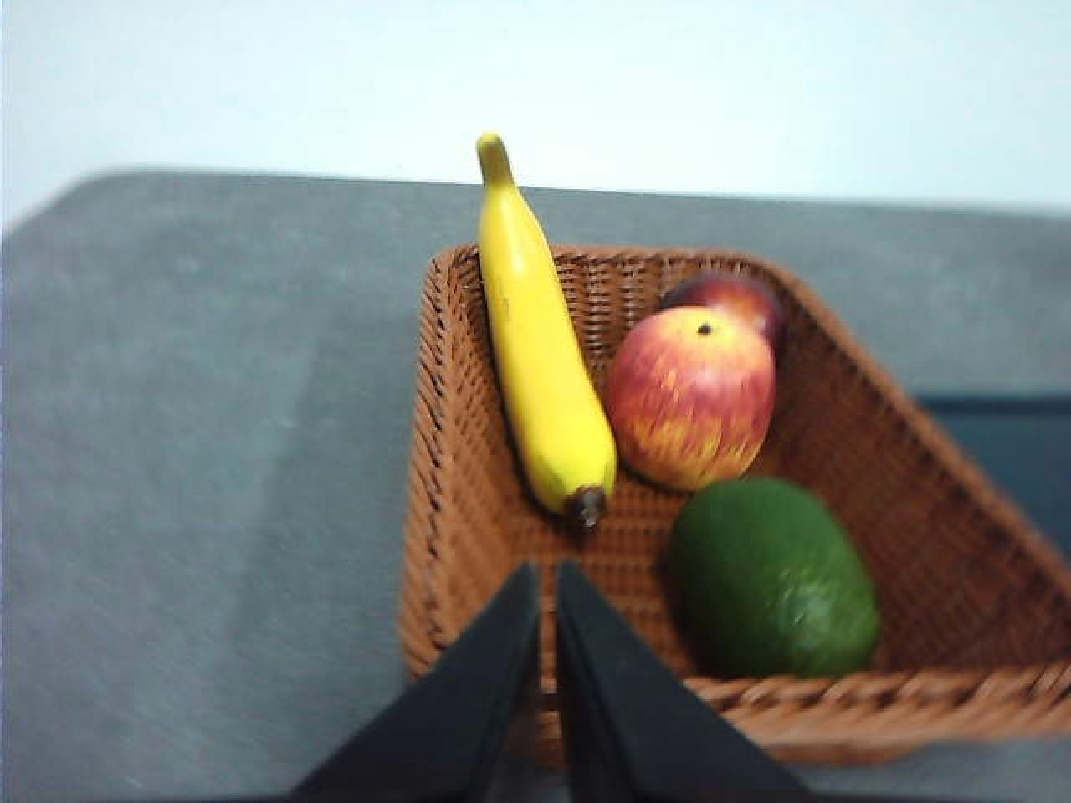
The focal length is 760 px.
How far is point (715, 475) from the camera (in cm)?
31.4
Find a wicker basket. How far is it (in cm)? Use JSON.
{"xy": [946, 611], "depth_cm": 25.0}
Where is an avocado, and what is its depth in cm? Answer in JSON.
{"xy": [767, 572], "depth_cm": 22.4}
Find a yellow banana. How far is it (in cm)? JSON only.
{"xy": [563, 434], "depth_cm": 28.6}
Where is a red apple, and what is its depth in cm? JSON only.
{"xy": [693, 375], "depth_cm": 29.6}
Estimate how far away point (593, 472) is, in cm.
27.7
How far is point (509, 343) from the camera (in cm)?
33.5
